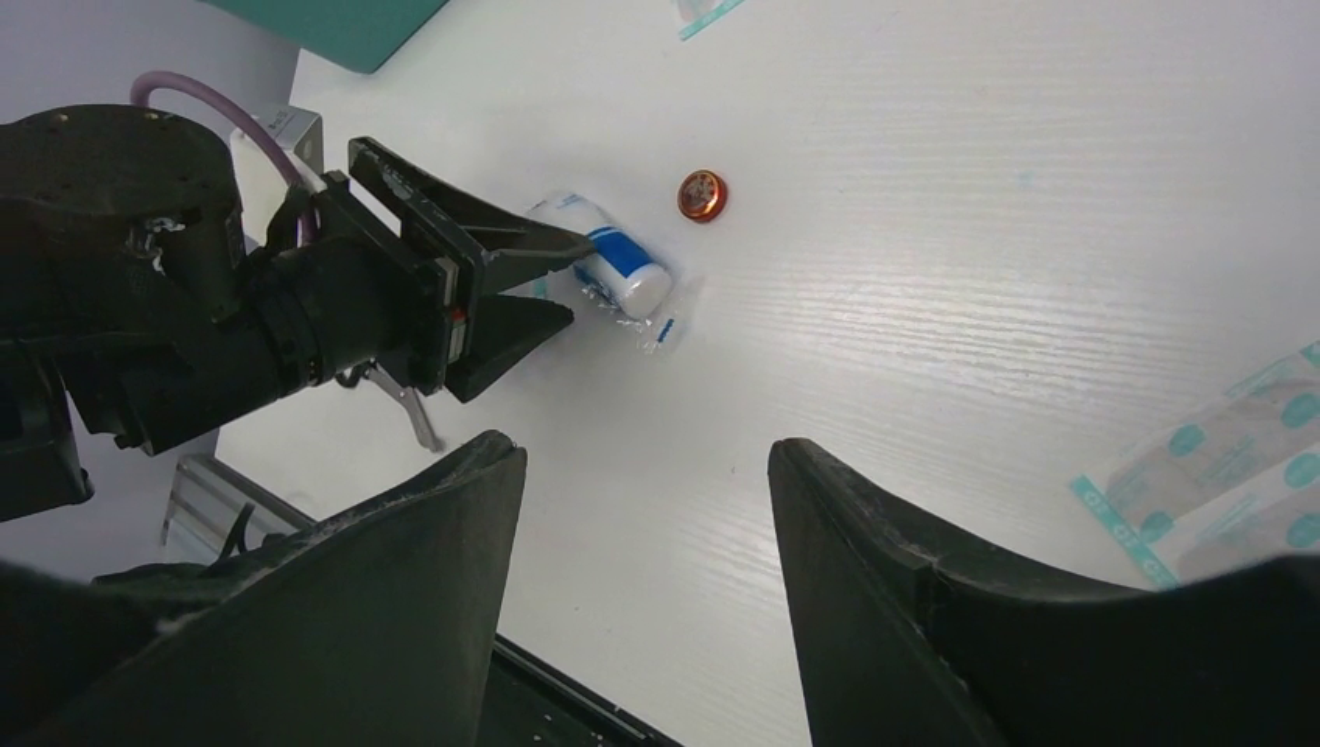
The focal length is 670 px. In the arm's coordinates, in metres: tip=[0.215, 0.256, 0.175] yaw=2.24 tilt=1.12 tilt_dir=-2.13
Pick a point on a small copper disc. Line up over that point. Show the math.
Small copper disc: at (702, 193)
Where the gripper would land: (872, 460)
Gap right in the image ~ -0.078 m
Gap up in the image ~ 0.135 m
Image right, in the arm's axes = (cos(yaw), sin(yaw)) = (cos(2.24), sin(2.24)) = (-0.620, 0.784)
Image up, in the arm's axes = (-sin(yaw), cos(yaw)) = (-0.784, -0.620)
Move = gap right * image right + gap up * image up = -0.078 * (-0.620, 0.784) + 0.135 * (-0.784, -0.620) = (-0.057, -0.145) m
Target = tip + move = (0.215, 0.256) + (-0.057, -0.145) = (0.158, 0.111) m
Length of the move = sqrt((-0.057)**2 + (-0.145)**2) = 0.156 m
Already lined up (within 0.02 m)? 0.156 >= 0.02, so no
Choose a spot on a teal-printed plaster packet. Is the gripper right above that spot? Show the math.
Teal-printed plaster packet: at (1202, 501)
Where the gripper would land: (872, 460)
Gap right in the image ~ 0.110 m
Gap up in the image ~ -0.013 m
Image right, in the arm's axes = (cos(yaw), sin(yaw)) = (cos(2.24), sin(2.24)) = (-0.620, 0.784)
Image up, in the arm's axes = (-sin(yaw), cos(yaw)) = (-0.784, -0.620)
Move = gap right * image right + gap up * image up = 0.110 * (-0.620, 0.784) + (-0.013) * (-0.784, -0.620) = (-0.058, 0.094) m
Target = tip + move = (0.215, 0.256) + (-0.058, 0.094) = (0.157, 0.350) m
Length of the move = sqrt((-0.058)**2 + 0.094**2) = 0.110 m
Lined up (within 0.02 m)? 0.110 >= 0.02, so no
